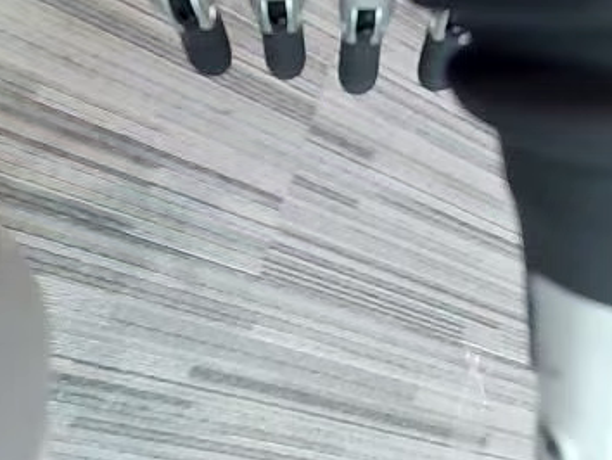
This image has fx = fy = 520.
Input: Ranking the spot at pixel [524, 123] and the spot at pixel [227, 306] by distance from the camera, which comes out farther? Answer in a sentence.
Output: The spot at pixel [227, 306] is further.
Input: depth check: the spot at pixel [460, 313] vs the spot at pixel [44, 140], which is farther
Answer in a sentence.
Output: The spot at pixel [460, 313] is further away.
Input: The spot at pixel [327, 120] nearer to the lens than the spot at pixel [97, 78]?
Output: no
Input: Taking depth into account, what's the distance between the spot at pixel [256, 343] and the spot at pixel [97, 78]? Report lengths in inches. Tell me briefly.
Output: 11.4 inches
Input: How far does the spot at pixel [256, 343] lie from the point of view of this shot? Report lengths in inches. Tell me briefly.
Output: Approximately 21.0 inches.
